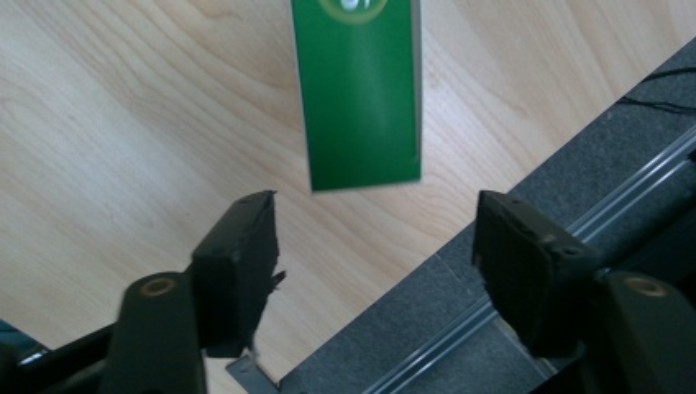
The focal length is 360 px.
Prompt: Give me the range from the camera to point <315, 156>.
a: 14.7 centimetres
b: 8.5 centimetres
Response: b

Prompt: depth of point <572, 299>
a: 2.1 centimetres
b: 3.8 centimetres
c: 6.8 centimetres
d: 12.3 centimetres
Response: c

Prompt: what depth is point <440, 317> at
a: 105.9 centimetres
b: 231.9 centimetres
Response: a

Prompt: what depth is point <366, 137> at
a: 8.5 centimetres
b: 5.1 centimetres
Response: a

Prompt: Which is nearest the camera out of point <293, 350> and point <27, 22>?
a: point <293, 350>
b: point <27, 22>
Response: b

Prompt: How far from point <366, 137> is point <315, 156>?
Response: 1.3 centimetres.

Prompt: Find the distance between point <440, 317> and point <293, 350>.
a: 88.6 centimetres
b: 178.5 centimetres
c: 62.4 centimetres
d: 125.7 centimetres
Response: a

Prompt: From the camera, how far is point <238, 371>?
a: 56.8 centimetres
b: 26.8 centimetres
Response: b

